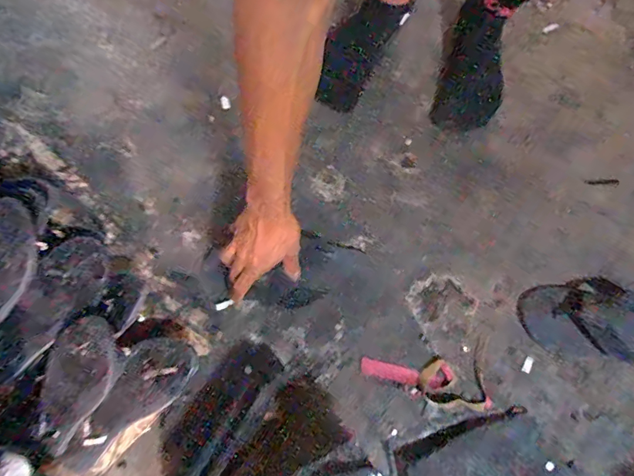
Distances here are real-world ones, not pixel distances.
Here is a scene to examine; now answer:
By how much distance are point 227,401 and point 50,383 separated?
0.785 feet

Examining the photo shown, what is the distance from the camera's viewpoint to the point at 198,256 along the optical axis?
707mm

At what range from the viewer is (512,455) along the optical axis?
2.166 ft

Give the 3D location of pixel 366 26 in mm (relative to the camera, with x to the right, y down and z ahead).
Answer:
(80, -345, 703)

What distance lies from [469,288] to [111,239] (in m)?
0.574

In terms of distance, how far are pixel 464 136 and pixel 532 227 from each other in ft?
0.625

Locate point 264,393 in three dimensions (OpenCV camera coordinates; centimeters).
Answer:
(-7.8, 23.1, 64.4)

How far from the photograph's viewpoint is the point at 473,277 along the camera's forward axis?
0.693 meters

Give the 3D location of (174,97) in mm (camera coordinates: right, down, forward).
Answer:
(-251, -246, 760)

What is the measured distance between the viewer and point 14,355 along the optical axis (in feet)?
1.880

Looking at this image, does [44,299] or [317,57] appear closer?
[44,299]

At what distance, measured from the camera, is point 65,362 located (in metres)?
0.601

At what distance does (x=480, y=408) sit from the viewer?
26.39 inches

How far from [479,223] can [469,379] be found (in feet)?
0.824

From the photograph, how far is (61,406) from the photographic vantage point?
593mm

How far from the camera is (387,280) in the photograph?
704 mm

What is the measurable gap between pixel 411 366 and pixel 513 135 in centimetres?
41.7

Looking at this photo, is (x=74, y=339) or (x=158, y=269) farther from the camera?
(x=158, y=269)

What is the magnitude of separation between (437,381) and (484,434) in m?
0.112

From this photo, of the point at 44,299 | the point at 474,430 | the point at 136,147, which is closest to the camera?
the point at 44,299

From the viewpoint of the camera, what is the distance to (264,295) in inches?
27.39

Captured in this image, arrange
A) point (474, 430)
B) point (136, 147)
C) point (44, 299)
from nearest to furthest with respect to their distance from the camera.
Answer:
point (44, 299)
point (474, 430)
point (136, 147)

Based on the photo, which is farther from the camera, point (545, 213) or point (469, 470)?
point (545, 213)
